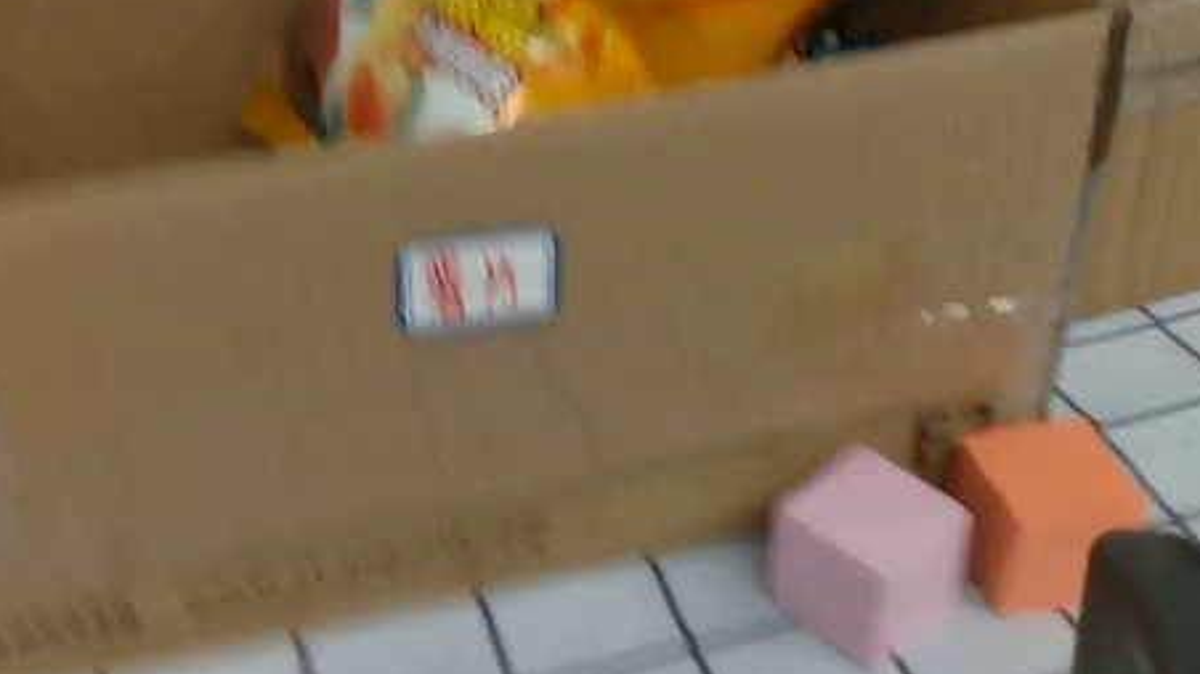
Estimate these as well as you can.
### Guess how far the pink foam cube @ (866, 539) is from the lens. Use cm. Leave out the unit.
40.1

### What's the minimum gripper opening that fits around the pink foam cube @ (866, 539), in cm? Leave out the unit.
5.6

